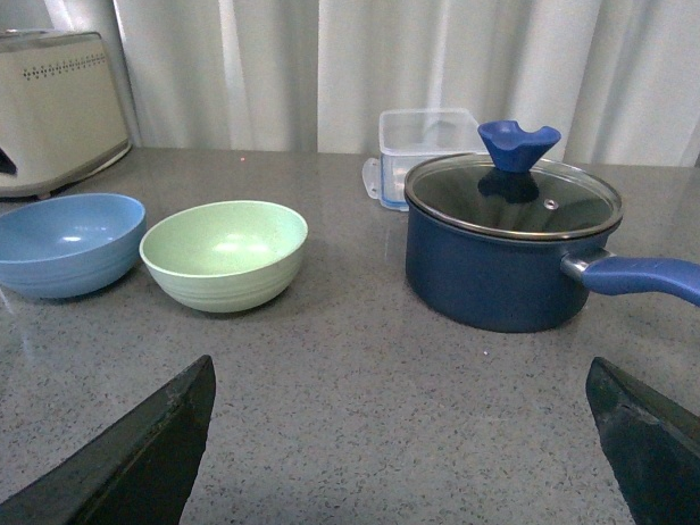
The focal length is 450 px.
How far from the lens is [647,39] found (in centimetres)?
60.1

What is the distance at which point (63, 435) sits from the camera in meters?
0.261

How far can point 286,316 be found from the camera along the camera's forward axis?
1.171 ft

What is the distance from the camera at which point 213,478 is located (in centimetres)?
23.6

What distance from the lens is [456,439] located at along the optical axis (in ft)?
0.837

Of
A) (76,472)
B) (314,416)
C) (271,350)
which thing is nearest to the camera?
(76,472)

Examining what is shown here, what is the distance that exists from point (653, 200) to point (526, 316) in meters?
0.371

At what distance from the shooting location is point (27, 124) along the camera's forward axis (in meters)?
0.523

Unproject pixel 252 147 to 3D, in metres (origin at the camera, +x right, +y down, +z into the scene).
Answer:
(-0.159, -0.189, 0.744)

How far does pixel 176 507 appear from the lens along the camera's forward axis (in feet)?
0.274

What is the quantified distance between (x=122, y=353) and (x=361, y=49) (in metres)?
0.521

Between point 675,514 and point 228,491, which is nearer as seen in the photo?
point 675,514

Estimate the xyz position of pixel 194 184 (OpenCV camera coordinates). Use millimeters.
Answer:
(-213, -107, 625)

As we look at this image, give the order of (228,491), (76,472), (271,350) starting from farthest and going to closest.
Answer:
1. (271,350)
2. (228,491)
3. (76,472)

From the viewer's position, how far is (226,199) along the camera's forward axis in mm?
574

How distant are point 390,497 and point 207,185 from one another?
19.74 inches

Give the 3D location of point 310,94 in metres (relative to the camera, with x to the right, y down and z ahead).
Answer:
(-0.061, -0.260, 0.705)

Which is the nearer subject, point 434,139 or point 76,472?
point 76,472

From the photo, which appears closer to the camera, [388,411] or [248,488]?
[248,488]

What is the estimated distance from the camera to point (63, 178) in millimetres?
583

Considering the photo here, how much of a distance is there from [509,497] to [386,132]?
22.14 inches

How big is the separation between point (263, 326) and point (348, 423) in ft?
0.370

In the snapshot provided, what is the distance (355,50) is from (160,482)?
66.3cm
